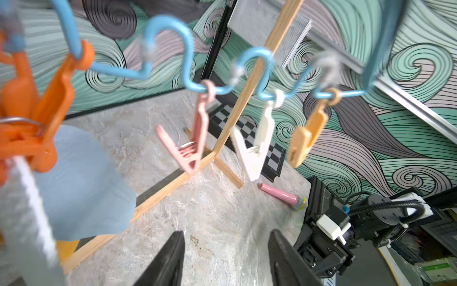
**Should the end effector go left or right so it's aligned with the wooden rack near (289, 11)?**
To reach the wooden rack near (289, 11), the hand has to go right.

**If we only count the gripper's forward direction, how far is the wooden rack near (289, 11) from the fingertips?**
The forward offset of the wooden rack near (289, 11) from the gripper's fingertips along the approach axis is 28.6 centimeters.

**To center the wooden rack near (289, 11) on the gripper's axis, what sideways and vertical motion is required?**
In the tool frame, pointing the fingers straight at the wooden rack near (289, 11) calls for a shift of 11.2 centimeters to the right and 15.8 centimeters up.

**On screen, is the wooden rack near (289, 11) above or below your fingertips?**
The wooden rack near (289, 11) appears above the fingertips in the image.

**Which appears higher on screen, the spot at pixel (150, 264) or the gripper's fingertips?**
In the image, the gripper's fingertips appear higher than the spot at pixel (150, 264).

